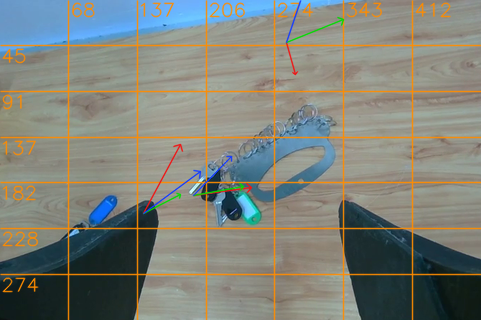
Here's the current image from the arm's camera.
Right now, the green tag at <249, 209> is 24.9 centimetres from the gripper tips.
